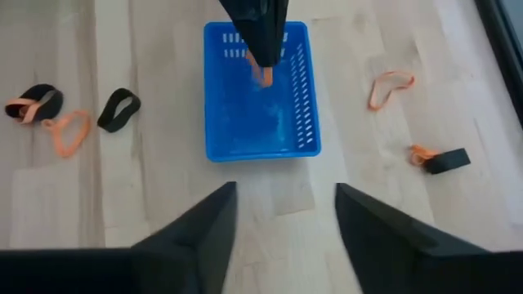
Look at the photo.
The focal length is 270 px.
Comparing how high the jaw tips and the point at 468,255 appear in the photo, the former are higher.
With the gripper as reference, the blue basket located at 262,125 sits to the left.
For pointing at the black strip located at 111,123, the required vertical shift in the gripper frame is down.
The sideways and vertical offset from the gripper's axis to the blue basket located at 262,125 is 0.011 metres left and 0.031 metres down.
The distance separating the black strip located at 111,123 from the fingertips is 0.264 metres.
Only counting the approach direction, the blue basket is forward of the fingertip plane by 0.216 metres.
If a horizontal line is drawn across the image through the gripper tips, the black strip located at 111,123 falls above it.
